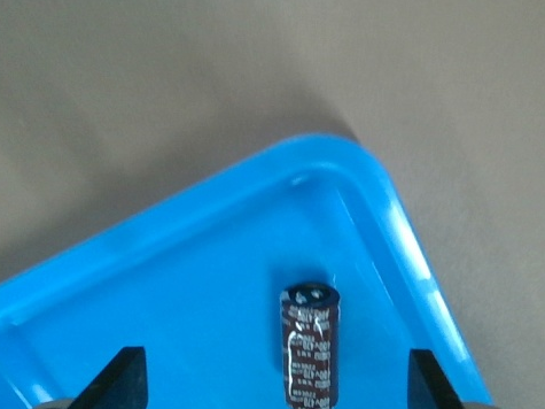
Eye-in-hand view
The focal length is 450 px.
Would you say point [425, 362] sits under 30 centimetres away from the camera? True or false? True
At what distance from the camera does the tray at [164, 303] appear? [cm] About 24.3 centimetres.
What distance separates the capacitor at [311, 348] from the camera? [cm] 21.3 centimetres or so.
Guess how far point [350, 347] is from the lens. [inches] Looks like 9.6 inches.
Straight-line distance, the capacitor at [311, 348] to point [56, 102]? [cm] Looks like 17.0 centimetres.
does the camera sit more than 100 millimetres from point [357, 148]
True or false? True
